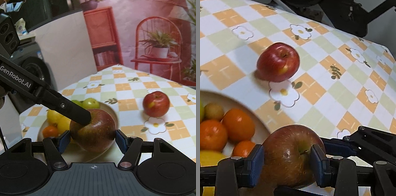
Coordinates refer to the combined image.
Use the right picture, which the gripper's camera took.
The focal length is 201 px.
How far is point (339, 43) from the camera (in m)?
0.519
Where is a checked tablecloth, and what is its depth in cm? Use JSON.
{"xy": [204, 47], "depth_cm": 31.1}
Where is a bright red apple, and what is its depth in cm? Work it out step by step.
Location: (278, 62)
Edge pixels: (271, 82), (286, 43)
Apparent span = √((286 - 271)² + (82 - 43)²) = 42 px
True span ≈ 6.5 cm
Depth = focal length × true span / apparent span = 201 × 6.5 / 42 = 31.1 cm
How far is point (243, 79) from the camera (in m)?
0.312
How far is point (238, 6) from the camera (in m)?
0.415
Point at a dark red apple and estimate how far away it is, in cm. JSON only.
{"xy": [291, 155], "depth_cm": 15.4}
